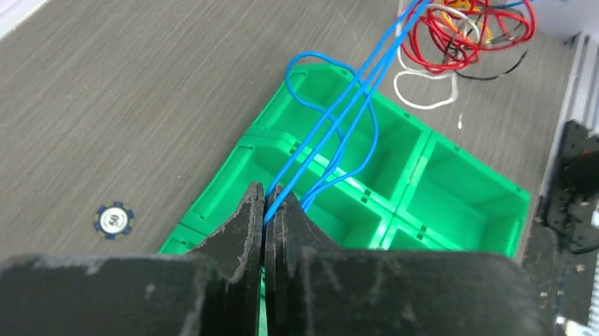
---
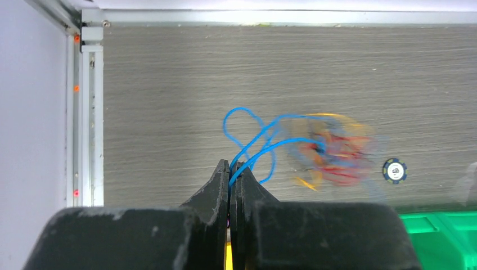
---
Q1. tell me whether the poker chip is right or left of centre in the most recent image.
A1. right

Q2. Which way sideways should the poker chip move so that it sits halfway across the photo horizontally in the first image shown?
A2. right

